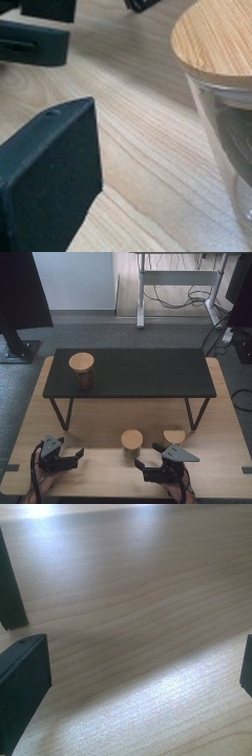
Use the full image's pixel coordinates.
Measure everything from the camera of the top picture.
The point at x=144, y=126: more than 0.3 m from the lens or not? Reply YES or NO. NO
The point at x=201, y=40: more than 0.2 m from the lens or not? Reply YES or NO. NO
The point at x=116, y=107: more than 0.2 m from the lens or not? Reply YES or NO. YES
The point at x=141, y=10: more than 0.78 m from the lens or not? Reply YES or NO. NO
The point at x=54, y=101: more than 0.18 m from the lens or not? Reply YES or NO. YES
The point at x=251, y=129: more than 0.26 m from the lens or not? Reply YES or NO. NO
